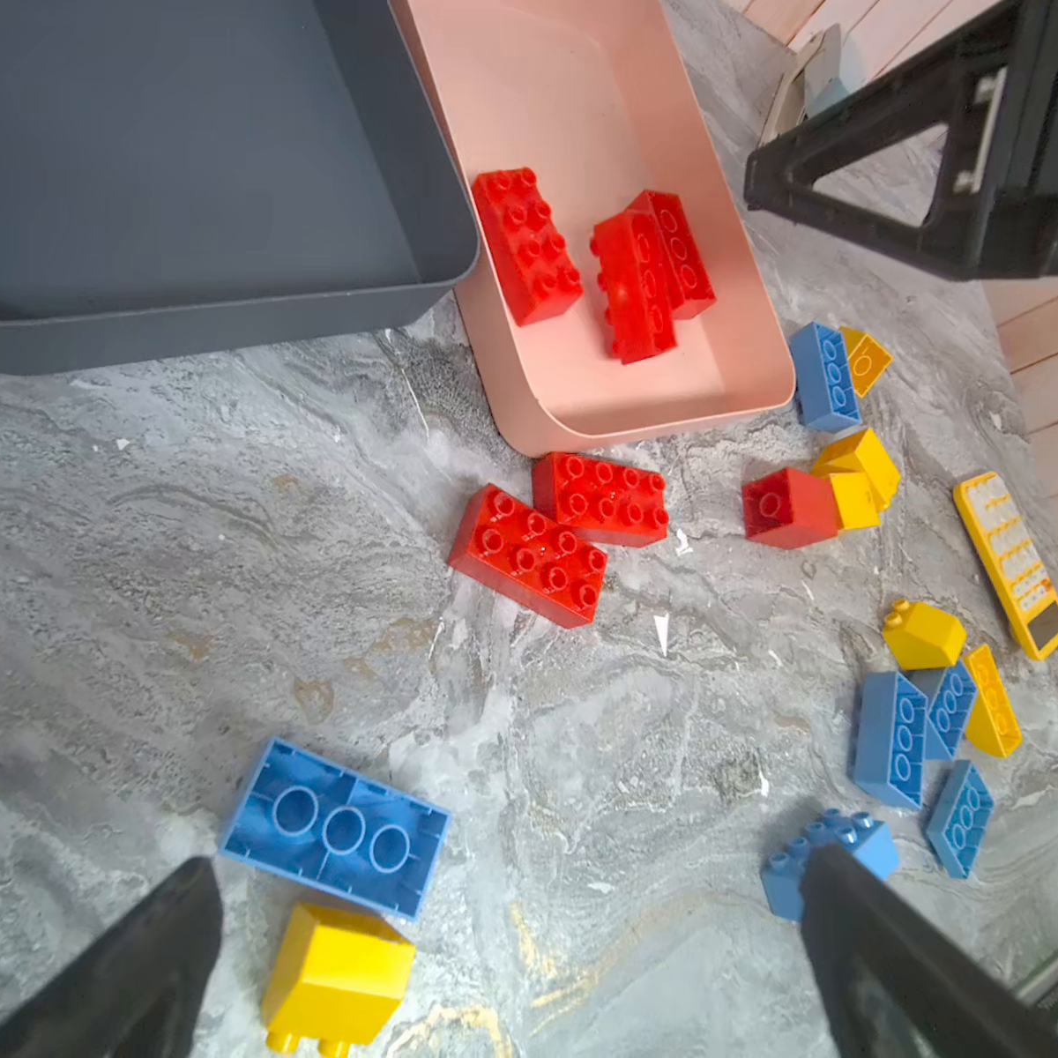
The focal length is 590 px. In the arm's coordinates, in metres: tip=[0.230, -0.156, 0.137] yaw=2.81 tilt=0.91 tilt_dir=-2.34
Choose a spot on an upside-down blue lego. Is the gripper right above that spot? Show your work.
Upside-down blue lego: pixel (336, 830)
Spot straight below the gripper: (338, 829)
Error right in the image ≈ -0.001 m
Error up in the image ≈ 0.000 m
Image right, in the arm's axes = (cos(yaw), sin(yaw)) = (cos(2.81), sin(2.81)) = (-0.946, 0.326)
Image up, in the arm's axes = (-sin(yaw), cos(yaw)) = (-0.326, -0.946)
Move = error right × image right + error up × image up = -0.001 × (-0.946, 0.326) + 0.000 × (-0.326, -0.946) = (0.001, 0.000) m
New position = tip + move = (0.230, -0.156) + (0.001, 0.000) = (0.231, -0.156) m
Distance to move = √(0.001² + 0.000²) = 0.001 m
Lined up (within 0.02 m)? 0.001 < 0.02, so yes
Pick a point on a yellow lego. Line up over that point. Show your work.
Yellow lego: pixel (336, 976)
Spot straight below the gripper: (338, 829)
Error right in the image ≈ 0.000 m
Error up in the image ≈ -0.035 m
Image right, in the arm's axes = (cos(yaw), sin(yaw)) = (cos(2.81), sin(2.81)) = (-0.946, 0.326)
Image up, in the arm's axes = (-sin(yaw), cos(yaw)) = (-0.326, -0.946)
Move = error right × image right + error up × image up = 0.000 × (-0.946, 0.326) + (-0.035) × (-0.326, -0.946) = (0.011, 0.033) m
New position = tip + move = (0.230, -0.156) + (0.011, 0.033) = (0.241, -0.123) m
Distance to move = √(0.011² + 0.033²) = 0.035 m
Lined up before the move (within 0.02 m)? 0.035 ≥ 0.02, so no
